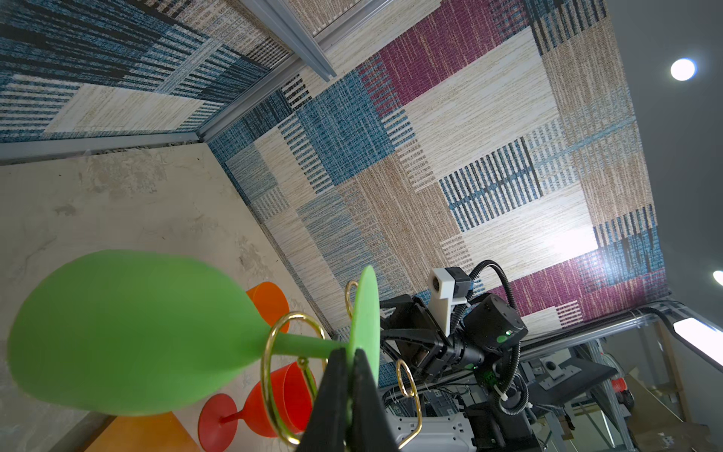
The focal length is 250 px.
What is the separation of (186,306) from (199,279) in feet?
0.055

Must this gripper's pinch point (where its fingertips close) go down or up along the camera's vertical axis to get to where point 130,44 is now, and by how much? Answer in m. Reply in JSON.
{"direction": "up", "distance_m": 0.263}

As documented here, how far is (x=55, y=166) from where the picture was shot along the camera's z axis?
0.360 meters

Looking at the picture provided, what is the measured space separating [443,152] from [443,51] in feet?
0.705

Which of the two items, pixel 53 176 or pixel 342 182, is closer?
pixel 53 176

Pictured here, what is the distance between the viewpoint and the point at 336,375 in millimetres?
78

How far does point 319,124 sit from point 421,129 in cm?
26.5

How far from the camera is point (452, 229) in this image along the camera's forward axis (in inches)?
28.16

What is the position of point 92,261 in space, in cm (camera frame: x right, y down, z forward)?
(-13.2, 2.1, 13.1)

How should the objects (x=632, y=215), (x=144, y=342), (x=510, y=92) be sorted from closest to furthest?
(x=144, y=342), (x=510, y=92), (x=632, y=215)

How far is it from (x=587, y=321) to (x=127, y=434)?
1097mm

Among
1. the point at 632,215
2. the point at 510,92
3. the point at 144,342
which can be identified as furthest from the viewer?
the point at 632,215

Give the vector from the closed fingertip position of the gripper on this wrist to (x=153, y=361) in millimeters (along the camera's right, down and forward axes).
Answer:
(-85, 9, 19)

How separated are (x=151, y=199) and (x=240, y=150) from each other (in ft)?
0.997

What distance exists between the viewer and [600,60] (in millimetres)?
549

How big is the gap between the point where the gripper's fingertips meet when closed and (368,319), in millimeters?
26

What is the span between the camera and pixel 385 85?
62.6 centimetres

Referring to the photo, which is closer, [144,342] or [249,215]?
[144,342]

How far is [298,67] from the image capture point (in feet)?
2.050

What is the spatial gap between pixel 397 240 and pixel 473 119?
356 mm

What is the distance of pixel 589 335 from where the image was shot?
2.464 ft

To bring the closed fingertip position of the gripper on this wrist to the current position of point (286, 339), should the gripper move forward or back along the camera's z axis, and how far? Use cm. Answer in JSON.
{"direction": "forward", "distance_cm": 3.0}

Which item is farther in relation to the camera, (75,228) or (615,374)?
(615,374)

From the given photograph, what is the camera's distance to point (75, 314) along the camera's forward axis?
0.115m

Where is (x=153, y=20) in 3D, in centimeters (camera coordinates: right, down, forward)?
(-24.2, -23.3, 31.8)

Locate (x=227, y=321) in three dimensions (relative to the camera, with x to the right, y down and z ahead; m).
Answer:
(-0.060, 0.048, 0.127)

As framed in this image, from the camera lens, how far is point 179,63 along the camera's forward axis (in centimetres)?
41.9
